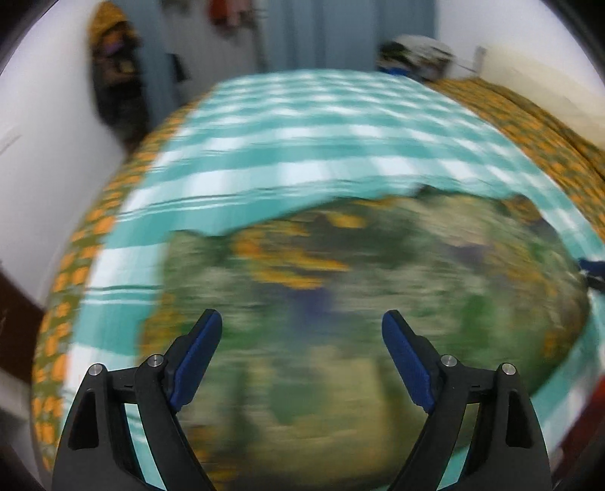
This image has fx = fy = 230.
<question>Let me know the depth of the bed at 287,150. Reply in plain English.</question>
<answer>That's 0.435 metres.</answer>
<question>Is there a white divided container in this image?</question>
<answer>no</answer>
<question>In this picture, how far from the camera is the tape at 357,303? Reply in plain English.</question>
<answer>No tape in view, so I can't say.</answer>
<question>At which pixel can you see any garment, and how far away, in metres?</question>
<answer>378,286, 0.209 metres</answer>
